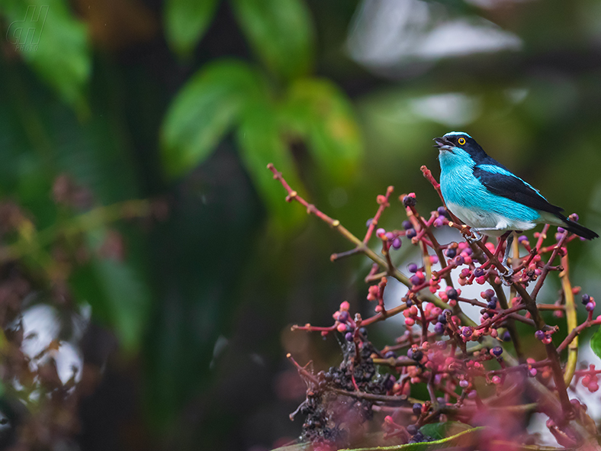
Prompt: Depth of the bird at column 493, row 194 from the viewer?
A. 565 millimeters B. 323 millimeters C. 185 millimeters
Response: A

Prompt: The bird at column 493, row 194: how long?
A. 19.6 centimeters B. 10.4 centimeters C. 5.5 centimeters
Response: B

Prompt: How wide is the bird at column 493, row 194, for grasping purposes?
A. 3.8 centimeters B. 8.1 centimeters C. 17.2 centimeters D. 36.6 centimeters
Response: A

